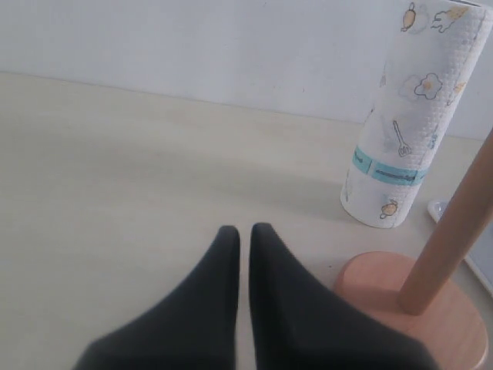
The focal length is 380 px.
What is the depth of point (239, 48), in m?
0.62
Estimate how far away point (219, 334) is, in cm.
5.9
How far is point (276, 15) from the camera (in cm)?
58.7
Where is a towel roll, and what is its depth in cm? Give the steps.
Pixel: (409, 122)
Opposite edges: (378, 94), (448, 125)
Apparent size = √((448 − 378)² + (125 − 94)²) = 77 px
Physical size ≈ 7.7 cm
Depth = focal length × physical size ÷ apparent size = 380 × 7.7 ÷ 77 = 38.0 cm
